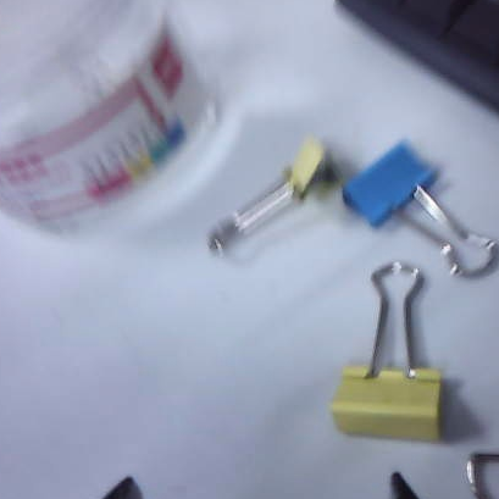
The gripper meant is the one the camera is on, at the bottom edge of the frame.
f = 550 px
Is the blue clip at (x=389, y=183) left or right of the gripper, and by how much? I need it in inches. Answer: right 1.1
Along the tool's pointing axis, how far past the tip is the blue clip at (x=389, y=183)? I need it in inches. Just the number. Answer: 3.8
